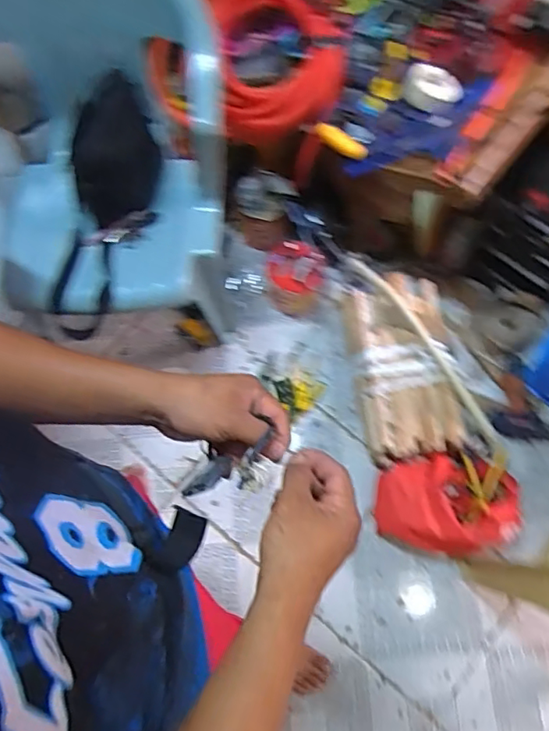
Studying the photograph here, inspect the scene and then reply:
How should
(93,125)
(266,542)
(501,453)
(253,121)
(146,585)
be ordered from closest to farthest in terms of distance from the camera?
(146,585) < (266,542) < (93,125) < (253,121) < (501,453)

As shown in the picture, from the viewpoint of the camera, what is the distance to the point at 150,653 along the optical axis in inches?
15.51

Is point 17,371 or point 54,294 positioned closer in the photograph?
point 17,371

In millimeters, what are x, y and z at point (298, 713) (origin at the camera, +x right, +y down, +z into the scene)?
(54, 795, 1291)

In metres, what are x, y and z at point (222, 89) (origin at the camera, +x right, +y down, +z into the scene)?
(-0.117, -0.625, 1.279)

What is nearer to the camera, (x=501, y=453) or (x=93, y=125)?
(x=93, y=125)

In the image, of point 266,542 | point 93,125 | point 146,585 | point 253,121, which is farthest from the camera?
point 253,121

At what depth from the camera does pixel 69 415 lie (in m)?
0.528

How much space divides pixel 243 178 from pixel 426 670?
1.289m

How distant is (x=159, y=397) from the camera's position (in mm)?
512

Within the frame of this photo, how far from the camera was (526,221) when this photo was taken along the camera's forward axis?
53.34 inches

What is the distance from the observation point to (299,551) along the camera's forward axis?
44.8 cm

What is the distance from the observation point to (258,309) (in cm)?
156.6

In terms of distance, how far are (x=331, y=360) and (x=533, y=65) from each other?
80.2 cm

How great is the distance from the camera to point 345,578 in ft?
4.543

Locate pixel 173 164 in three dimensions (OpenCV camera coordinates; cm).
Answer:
(-22.6, -45.2, 126.6)

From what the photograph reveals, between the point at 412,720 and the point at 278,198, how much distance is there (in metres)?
1.295

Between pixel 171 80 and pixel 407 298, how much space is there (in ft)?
2.729

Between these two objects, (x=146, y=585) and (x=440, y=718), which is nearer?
(x=146, y=585)

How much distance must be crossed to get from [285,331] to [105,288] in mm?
539

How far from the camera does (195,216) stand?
119.4 centimetres

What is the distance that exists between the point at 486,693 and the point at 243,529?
67.3 centimetres

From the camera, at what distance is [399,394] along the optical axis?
134.8cm
